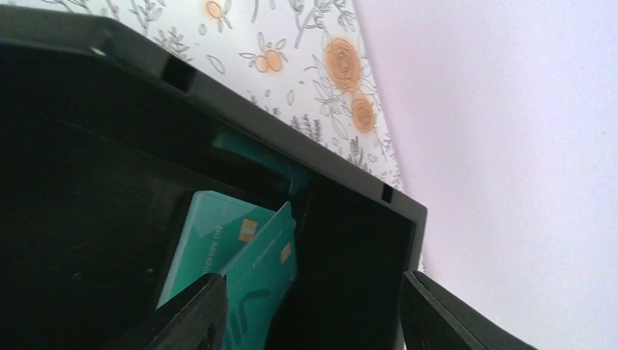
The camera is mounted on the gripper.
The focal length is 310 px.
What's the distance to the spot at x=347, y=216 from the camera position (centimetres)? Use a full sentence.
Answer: The camera sees the spot at x=347, y=216 at a depth of 15.9cm.
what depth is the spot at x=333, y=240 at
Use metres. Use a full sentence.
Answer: From the lens, the spot at x=333, y=240 is about 0.164m away.
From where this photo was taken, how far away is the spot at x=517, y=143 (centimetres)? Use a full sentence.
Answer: The depth of the spot at x=517, y=143 is 20.9cm.
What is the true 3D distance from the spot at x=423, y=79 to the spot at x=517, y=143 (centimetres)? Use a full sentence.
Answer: The segment joining the spot at x=423, y=79 and the spot at x=517, y=143 has a length of 7.9cm.
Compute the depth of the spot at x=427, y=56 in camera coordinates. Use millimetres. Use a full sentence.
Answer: Looking through the camera, the spot at x=427, y=56 is about 226mm away.
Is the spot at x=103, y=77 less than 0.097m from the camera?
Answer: Yes
